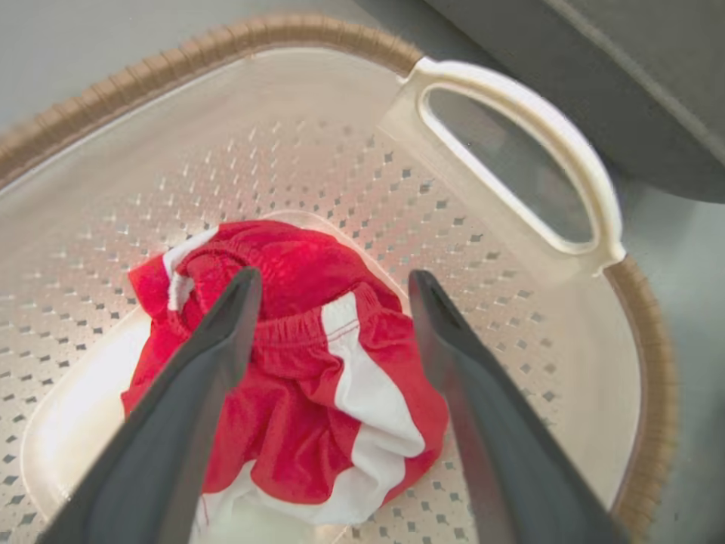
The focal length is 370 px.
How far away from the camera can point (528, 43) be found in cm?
29.3

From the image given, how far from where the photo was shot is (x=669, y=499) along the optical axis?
12.99 inches

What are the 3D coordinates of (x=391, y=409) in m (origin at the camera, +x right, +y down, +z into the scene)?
(0.015, 0.071, 0.196)

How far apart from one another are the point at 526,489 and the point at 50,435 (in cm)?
25.4

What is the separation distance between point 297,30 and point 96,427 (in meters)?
0.244

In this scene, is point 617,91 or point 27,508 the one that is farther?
point 617,91

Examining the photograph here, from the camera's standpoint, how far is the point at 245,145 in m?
0.178

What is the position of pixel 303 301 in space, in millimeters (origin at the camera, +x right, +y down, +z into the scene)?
(-34, 17, 214)

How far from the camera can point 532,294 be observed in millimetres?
194

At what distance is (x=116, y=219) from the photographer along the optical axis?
152 millimetres

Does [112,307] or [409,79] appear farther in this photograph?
[112,307]

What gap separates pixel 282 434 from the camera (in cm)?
19.6

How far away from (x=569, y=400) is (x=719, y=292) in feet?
1.153

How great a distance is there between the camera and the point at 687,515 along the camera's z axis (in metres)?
0.333

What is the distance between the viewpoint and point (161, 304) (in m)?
0.202

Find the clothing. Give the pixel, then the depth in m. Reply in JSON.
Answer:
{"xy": [307, 363], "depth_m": 0.192}

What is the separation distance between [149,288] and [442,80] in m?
0.180

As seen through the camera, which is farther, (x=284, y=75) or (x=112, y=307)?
(x=112, y=307)
